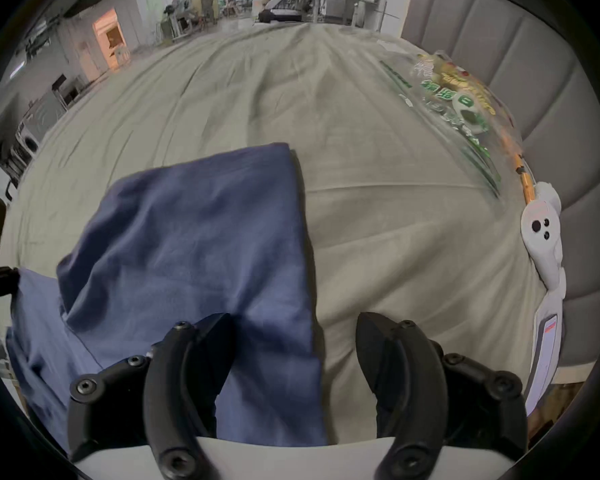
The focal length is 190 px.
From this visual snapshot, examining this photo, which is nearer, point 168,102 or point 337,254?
point 337,254

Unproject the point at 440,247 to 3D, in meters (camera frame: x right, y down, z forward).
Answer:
(0.090, 0.006, 0.101)

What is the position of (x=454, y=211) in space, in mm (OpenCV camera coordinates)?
(115, -20, 111)

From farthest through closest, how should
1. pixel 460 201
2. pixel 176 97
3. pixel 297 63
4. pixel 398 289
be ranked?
pixel 297 63 → pixel 176 97 → pixel 460 201 → pixel 398 289

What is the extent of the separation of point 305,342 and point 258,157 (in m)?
0.116

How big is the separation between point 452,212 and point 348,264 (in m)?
0.093

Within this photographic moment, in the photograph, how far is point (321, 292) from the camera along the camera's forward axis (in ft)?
0.333

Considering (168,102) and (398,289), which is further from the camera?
(168,102)

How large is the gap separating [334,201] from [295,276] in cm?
4.7

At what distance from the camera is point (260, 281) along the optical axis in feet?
0.343

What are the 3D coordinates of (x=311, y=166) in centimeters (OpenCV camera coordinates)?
(0.8, -4.7, 11.6)

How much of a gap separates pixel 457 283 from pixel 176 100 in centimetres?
29.1

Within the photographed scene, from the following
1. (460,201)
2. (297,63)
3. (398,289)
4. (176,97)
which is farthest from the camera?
(297,63)

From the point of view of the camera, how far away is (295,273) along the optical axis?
0.104m

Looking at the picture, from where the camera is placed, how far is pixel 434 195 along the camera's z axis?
11.3cm

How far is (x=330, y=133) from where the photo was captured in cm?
12.3

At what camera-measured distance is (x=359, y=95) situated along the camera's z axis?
143mm

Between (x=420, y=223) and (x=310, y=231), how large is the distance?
70 millimetres

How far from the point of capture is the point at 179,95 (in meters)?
0.137

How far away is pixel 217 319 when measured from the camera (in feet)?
0.289

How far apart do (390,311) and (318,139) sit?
118 millimetres

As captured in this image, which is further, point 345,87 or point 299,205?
point 345,87

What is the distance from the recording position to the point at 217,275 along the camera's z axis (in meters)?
0.110
